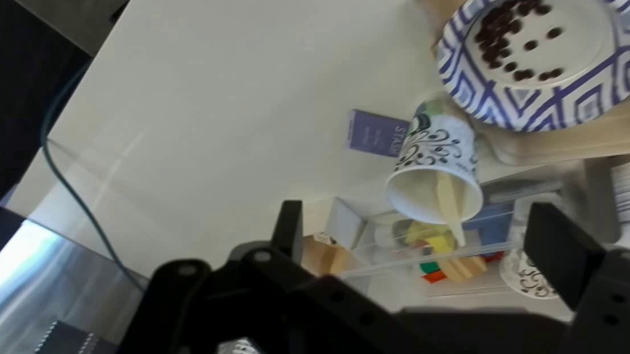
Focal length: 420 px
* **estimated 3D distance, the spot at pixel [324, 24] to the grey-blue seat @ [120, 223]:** Not in frame
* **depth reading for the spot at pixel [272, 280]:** 4 inches
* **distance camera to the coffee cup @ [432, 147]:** 14 inches
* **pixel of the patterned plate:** [585, 34]
